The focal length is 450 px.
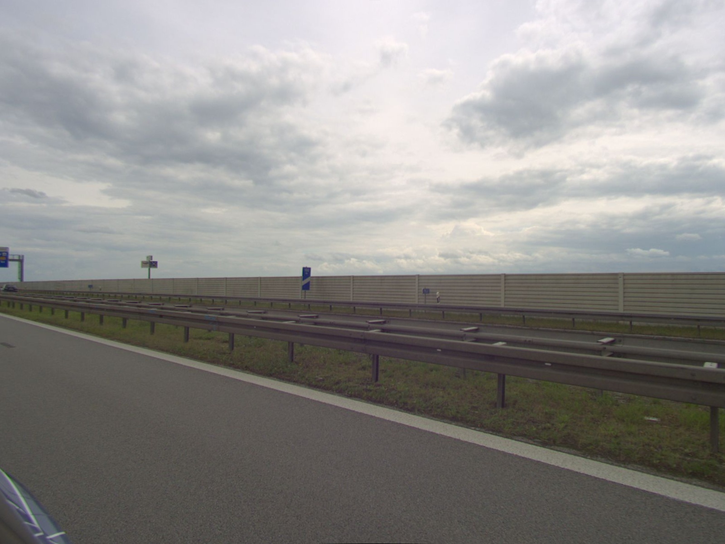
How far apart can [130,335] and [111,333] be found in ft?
3.33

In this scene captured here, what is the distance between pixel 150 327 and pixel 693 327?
58.6ft

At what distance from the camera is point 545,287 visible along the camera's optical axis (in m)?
19.4

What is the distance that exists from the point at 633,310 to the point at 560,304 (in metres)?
2.76

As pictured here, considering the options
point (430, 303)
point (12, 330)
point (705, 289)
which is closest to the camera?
point (12, 330)

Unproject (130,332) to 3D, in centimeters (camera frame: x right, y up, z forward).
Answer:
(-625, -160, 1243)

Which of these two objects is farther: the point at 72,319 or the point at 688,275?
the point at 72,319

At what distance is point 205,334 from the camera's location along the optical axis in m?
11.9

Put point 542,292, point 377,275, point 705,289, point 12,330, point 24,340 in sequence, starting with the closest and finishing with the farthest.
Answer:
point 24,340, point 12,330, point 705,289, point 542,292, point 377,275

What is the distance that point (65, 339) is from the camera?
11733mm

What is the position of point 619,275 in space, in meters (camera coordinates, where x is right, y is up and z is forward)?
(10.13, -0.13, 17.44)

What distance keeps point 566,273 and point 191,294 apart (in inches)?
1324

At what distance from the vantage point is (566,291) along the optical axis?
18759 mm

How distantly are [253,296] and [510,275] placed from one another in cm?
2101

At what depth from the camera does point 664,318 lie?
14829 millimetres

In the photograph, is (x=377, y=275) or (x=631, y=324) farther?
(x=377, y=275)

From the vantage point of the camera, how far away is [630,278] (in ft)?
56.2

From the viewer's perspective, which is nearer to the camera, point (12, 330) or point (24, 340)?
point (24, 340)

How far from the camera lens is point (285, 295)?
32.2 m

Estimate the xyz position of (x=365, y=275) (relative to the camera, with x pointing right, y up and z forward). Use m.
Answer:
(0.23, -0.20, 26.84)

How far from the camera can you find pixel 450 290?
895 inches

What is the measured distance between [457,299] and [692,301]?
382 inches

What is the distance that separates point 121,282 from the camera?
54415mm
